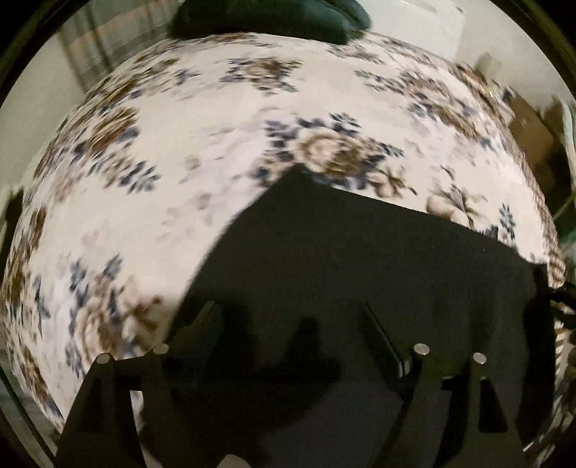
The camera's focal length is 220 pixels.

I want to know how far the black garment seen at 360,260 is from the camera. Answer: 0.177 meters
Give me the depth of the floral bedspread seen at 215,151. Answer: 0.253 meters
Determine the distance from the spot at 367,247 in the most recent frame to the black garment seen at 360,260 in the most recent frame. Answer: 0.015 meters
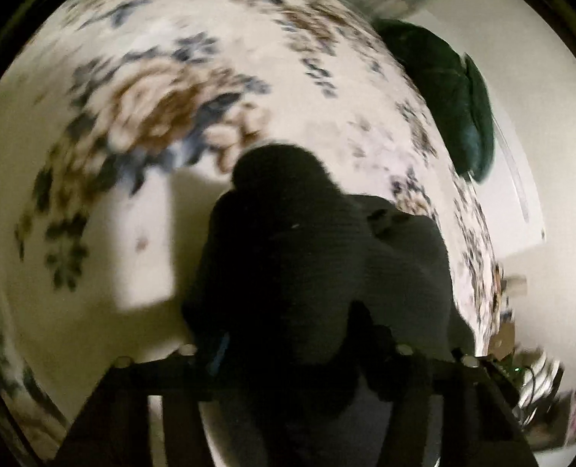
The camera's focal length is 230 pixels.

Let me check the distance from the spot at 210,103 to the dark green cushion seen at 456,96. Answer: 0.958 meters
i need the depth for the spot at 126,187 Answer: 0.105 meters
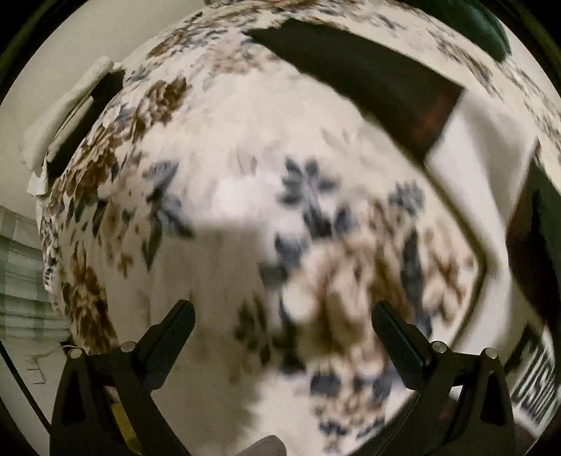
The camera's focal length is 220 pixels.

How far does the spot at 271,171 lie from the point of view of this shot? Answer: 0.158 meters
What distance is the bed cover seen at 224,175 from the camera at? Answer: 0.162 meters
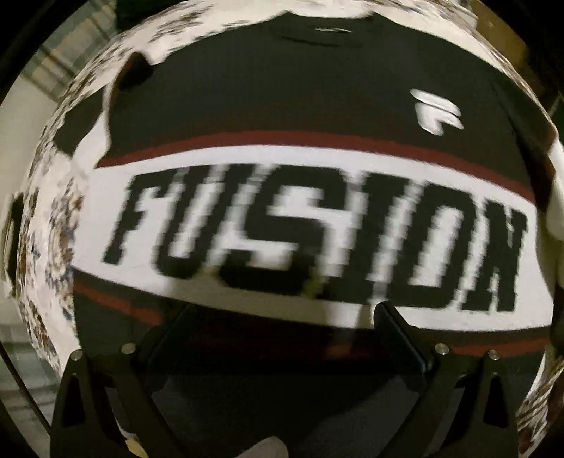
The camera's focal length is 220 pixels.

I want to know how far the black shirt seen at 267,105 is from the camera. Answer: 0.142 meters
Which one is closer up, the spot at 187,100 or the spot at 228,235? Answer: the spot at 228,235
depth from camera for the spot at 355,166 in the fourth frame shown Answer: 0.124 meters
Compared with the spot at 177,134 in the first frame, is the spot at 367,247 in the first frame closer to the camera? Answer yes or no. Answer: yes
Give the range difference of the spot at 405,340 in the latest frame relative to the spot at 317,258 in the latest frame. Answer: -0.046 meters
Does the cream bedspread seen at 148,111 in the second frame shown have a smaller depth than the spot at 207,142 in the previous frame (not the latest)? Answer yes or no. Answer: yes
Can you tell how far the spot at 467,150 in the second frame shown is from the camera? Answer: 0.638 meters
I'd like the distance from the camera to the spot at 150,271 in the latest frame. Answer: 0.134 meters
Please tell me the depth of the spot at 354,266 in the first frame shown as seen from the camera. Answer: 0.174 meters
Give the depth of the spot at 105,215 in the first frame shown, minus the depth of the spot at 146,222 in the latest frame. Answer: 0.075 meters
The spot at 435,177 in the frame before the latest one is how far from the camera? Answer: 0.142 meters
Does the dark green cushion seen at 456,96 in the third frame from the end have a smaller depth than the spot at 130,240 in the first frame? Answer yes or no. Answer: no
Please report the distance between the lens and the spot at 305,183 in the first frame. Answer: 0.232 meters
